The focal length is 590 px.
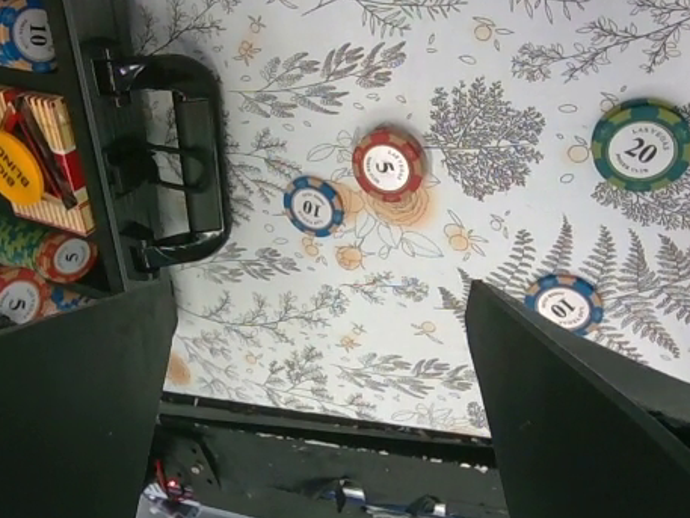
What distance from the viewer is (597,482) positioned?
8.5 centimetres

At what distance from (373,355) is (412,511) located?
5.81 inches

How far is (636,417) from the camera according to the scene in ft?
0.24

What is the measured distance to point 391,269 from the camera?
362 mm

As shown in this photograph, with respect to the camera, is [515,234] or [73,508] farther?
[515,234]

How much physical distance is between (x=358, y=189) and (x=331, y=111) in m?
0.05

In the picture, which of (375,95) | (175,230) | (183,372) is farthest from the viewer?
(183,372)

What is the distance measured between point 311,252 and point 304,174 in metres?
0.06

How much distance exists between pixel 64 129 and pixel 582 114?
0.917ft

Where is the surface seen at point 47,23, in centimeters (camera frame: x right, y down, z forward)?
(-16.6, -13.1, 31.6)

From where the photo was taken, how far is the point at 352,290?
0.39m

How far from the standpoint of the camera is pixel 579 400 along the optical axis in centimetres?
9.0

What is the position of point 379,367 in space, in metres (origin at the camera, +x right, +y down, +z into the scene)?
(0.024, 0.074, 0.411)

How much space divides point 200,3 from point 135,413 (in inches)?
10.65

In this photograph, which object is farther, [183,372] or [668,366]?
[183,372]

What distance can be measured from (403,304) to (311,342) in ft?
0.28

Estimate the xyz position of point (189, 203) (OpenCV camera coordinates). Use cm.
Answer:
(-9.9, -3.6, 37.2)

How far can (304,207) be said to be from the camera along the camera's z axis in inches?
14.22

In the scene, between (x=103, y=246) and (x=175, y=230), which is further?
(x=175, y=230)

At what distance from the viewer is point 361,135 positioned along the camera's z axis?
323mm

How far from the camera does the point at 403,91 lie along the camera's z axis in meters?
0.30

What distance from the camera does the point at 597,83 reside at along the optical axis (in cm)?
26.0

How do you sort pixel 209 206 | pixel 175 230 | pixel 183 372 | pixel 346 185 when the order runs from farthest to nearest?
pixel 183 372 → pixel 175 230 → pixel 209 206 → pixel 346 185
